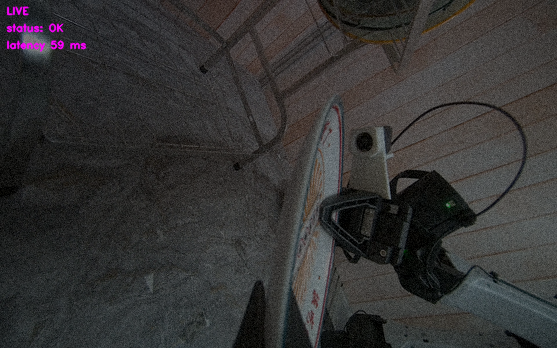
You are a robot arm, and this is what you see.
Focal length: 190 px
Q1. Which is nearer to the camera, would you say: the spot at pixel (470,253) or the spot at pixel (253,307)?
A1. The spot at pixel (253,307)

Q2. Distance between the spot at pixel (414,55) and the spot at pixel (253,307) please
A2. 77.2 centimetres

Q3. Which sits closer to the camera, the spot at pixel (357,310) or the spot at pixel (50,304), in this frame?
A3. The spot at pixel (50,304)

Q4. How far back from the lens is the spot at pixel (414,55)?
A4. 58.2 centimetres

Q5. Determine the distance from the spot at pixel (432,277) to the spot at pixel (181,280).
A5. 33.1 centimetres

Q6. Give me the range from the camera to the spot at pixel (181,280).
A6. 24.3 centimetres

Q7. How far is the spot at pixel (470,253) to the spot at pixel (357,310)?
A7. 38.4 centimetres

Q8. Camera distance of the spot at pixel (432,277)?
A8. 26.4 centimetres

